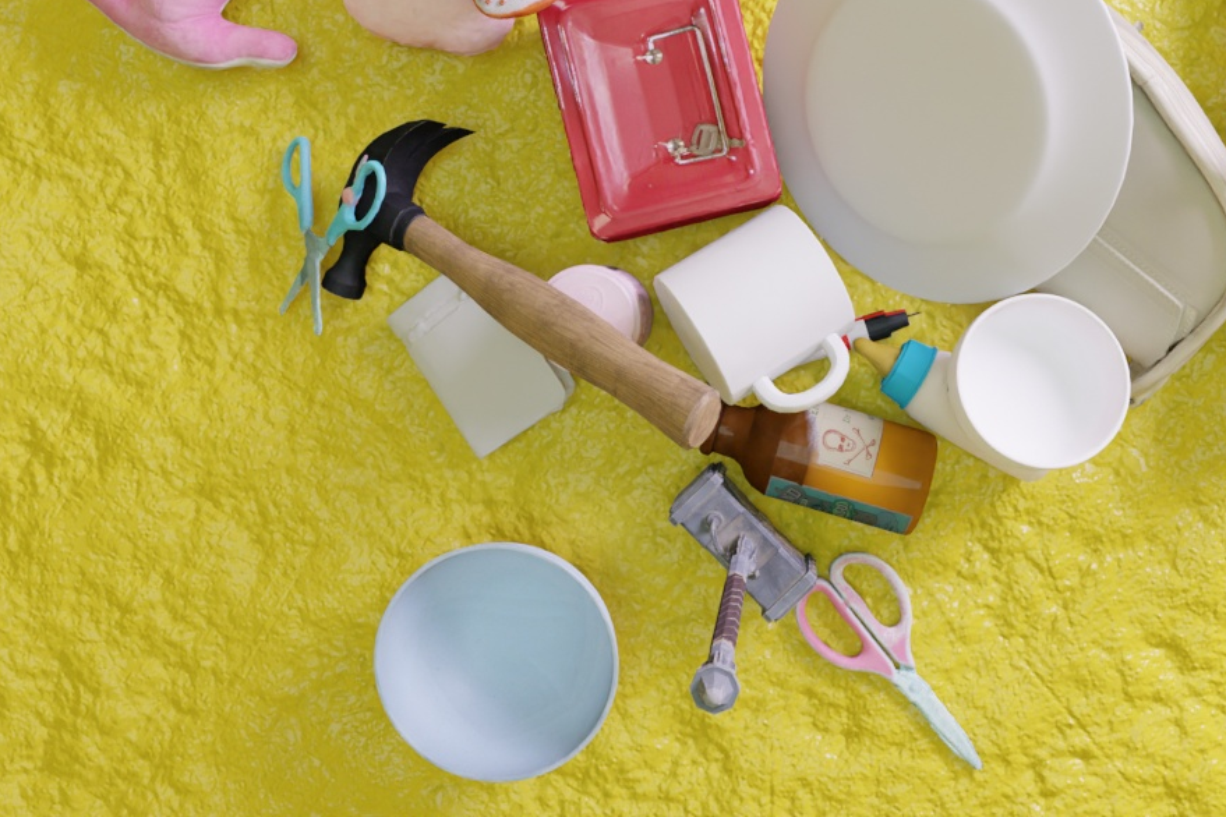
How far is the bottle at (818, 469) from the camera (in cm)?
81.1
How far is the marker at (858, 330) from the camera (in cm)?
83.1
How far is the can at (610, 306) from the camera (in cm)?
80.5
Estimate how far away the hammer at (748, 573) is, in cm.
68.7
